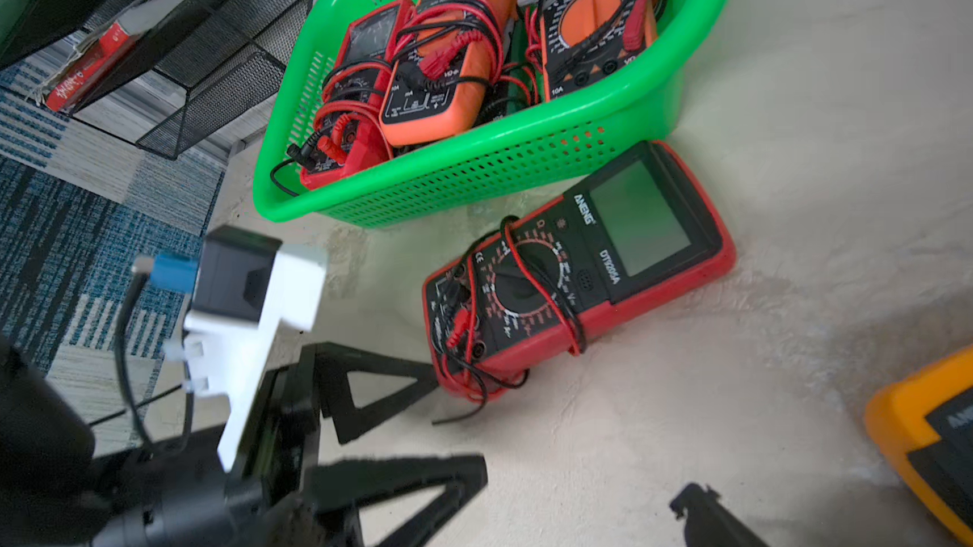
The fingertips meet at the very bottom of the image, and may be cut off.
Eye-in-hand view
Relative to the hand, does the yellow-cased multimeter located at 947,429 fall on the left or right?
right
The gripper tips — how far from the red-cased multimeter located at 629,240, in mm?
~159 mm
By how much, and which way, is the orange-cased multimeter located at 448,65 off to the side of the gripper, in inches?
left: 1.4 in
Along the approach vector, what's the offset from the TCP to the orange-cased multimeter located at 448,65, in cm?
~24.4 cm
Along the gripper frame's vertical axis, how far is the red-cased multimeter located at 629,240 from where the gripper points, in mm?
up: 21 mm
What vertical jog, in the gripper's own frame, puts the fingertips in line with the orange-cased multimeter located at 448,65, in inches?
up: 4.1 in
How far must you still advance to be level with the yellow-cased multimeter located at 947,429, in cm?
~3.6 cm
